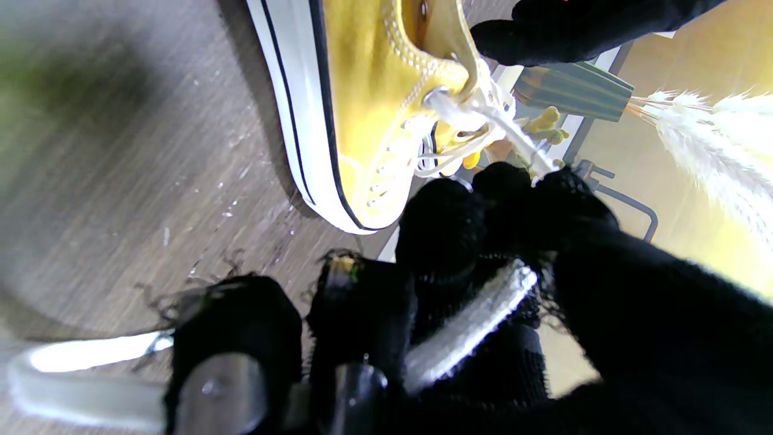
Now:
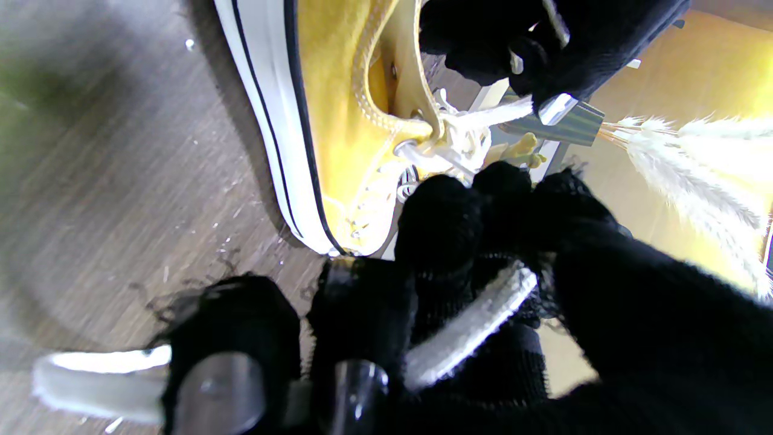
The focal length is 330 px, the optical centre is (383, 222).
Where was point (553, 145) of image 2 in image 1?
[577, 120]
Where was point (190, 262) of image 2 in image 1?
[193, 225]
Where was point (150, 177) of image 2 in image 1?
[142, 119]
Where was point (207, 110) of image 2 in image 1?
[209, 44]
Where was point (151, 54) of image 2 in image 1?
out of view
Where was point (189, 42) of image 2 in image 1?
out of view
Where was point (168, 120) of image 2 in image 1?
[162, 50]
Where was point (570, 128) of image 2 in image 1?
[596, 102]
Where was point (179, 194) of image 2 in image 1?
[178, 145]
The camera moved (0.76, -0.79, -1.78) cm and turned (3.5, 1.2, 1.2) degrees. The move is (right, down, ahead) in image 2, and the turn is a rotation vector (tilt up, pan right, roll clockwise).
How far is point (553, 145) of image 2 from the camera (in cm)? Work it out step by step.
Match in image 1: (577, 120)
Lens distortion: small
Without the rotation = (577, 120) rotated by (-3.5, -1.2, -1.2) degrees = (563, 139)
Parallax in x = 563 - 553 = 10 px
Pixels from centre = 563 - 383 = 180 px
Depth = (focal length * move right - pixels from centre * move ahead) / parallax = (330 * 0.76 - 180 * (-1.78)) / 10 = (250.8 - (-320.4)) / 10 = 571.2 / 10 = 57.1 cm
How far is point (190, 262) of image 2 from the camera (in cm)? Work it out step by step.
Match in image 1: (193, 225)
Lens distortion: small
Without the rotation = (193, 225) rotated by (-3.5, -1.2, -1.2) degrees = (183, 249)
Parallax in y = 249 - 262 = -13 px
Pixels from centre = 249 - 222 = 27 px
Depth = (focal length * move down - pixels from centre * move ahead) / parallax = (330 * (-0.79) - 27 * (-1.78)) / (-13) = (-260.7 - (-48.06)) / (-13) = -212.64 / (-13) = 16.4 cm
